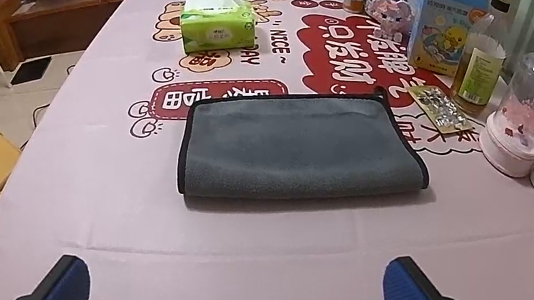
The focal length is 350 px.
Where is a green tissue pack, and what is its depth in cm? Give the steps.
Location: (213, 19)
Endpoints: (179, 24), (254, 17)
Apparent size = √((254 − 179)² + (24 − 17)²) = 75 px
Real size ≈ 13.5 cm
Distance = focal length × real size / apparent size = 350 × 13.5 / 75 = 63.0 cm
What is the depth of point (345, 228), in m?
0.373
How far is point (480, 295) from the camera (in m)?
0.298
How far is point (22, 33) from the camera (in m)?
2.080
